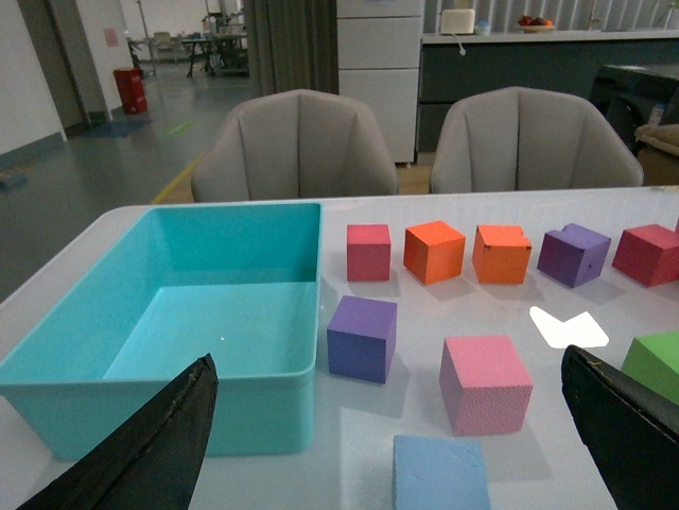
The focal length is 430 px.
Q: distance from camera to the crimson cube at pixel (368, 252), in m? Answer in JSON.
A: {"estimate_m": 0.560}
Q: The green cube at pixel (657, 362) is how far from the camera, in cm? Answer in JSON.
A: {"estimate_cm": 36.0}
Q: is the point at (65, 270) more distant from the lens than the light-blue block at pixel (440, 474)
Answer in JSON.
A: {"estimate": true}
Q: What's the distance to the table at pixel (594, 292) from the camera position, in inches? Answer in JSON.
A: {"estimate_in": 21.7}
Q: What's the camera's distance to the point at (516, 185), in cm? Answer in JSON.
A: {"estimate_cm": 104.7}
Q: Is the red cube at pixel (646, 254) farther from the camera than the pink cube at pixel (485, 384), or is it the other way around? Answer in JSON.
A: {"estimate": "red cube"}
